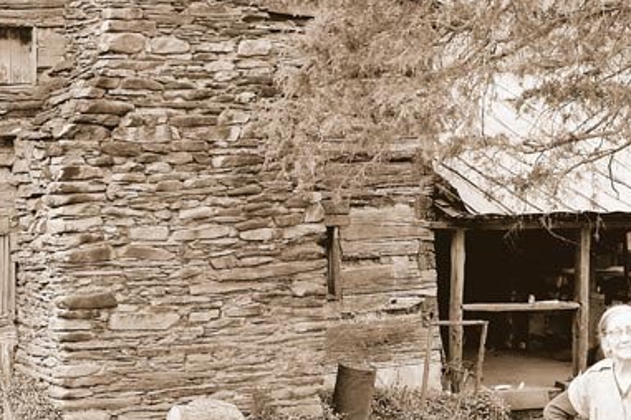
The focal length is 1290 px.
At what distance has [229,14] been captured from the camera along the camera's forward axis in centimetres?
1443

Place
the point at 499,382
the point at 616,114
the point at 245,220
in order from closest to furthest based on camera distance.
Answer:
the point at 616,114 < the point at 245,220 < the point at 499,382

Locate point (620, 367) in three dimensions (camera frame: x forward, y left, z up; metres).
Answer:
(6.01, -1.41, -0.73)

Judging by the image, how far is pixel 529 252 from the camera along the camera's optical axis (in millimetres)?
21237

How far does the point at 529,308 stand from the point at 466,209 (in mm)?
1649

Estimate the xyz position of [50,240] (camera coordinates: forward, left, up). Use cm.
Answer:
(1395, 287, -33)

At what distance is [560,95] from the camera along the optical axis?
12083 mm

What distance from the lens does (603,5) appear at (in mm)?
11177

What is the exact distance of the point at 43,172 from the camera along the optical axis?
1422 centimetres

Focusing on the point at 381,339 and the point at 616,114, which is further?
the point at 381,339

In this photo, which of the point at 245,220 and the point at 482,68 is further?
the point at 245,220

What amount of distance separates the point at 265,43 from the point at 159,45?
4.15 ft

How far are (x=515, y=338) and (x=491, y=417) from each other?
6071 millimetres

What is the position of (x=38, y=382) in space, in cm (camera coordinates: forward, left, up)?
(1418, 305, -191)

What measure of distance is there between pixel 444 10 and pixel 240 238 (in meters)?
3.90

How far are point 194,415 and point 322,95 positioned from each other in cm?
360

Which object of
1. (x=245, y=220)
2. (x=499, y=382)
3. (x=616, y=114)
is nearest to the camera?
(x=616, y=114)

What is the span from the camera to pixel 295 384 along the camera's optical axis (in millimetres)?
14798

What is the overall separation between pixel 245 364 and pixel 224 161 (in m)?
2.30

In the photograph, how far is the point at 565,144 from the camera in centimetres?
1239

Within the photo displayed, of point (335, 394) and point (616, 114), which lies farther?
point (335, 394)

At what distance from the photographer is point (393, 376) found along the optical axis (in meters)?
16.8

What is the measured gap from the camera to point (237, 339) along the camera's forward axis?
1448 centimetres
